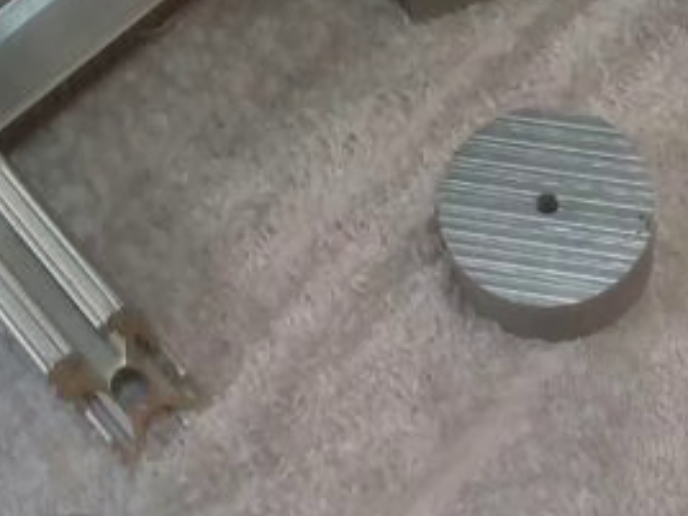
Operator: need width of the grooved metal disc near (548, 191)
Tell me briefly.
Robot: The true width of the grooved metal disc near (548, 191) is 4.8 cm.
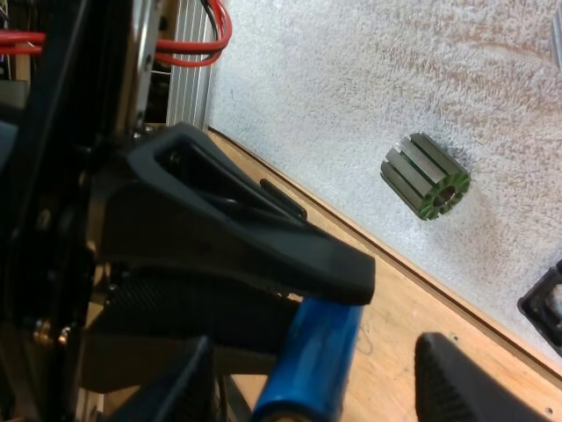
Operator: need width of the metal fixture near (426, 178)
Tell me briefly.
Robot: The true width of the metal fixture near (426, 178) is 3.7 cm.
